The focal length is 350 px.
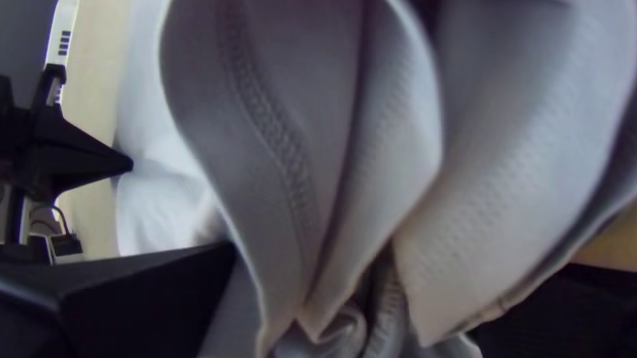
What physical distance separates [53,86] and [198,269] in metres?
0.27

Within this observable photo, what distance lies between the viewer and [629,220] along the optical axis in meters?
0.07

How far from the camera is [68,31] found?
2.628 ft

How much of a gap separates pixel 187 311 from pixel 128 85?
23.1 cm

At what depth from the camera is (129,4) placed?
28.8 cm

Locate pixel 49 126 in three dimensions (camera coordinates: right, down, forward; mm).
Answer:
(-204, -36, 202)

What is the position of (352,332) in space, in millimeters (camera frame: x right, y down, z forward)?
(9, 43, 90)

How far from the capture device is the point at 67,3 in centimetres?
73.2

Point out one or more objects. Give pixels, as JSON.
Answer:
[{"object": "t-shirt", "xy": [293, 124]}]

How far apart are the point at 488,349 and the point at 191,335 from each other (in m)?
0.08

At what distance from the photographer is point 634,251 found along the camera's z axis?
0.07 metres

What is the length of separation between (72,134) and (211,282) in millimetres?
214

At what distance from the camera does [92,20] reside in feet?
1.31

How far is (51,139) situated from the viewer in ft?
0.66

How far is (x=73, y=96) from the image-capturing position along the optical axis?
0.47 metres

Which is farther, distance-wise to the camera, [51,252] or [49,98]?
[51,252]

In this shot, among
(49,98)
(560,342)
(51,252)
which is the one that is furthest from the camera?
(51,252)

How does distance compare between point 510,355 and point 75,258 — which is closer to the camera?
point 510,355
